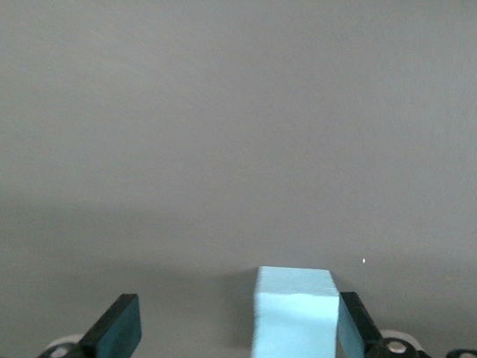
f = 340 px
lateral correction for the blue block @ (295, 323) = right
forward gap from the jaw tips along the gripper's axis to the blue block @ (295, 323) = 0.07 metres
